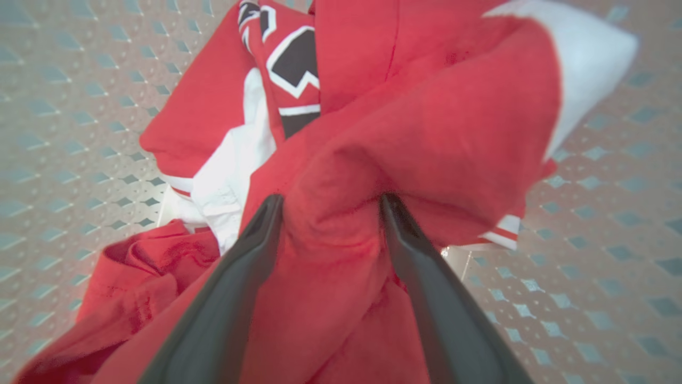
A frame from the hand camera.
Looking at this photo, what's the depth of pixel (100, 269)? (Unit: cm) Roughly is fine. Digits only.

13

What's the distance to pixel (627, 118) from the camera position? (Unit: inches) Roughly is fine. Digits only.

3

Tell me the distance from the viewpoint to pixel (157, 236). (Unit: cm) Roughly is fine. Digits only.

15

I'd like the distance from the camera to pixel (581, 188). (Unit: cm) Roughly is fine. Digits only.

10

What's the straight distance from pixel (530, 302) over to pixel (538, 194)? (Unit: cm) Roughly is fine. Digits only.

5

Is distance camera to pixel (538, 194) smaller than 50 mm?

No

